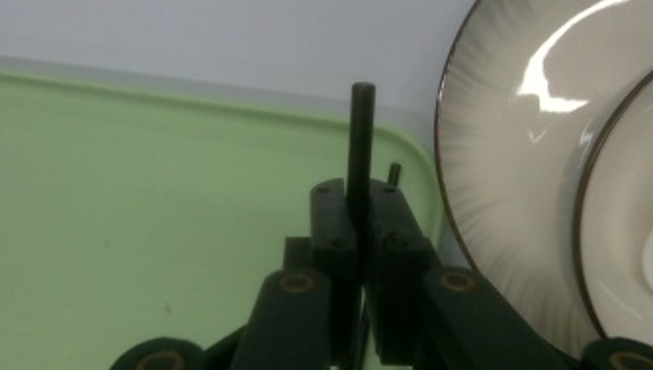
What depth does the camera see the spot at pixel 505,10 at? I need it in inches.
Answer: approximately 6.6 inches
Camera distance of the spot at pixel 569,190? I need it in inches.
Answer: approximately 7.0 inches
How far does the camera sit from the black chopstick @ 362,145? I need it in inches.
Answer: approximately 3.7 inches
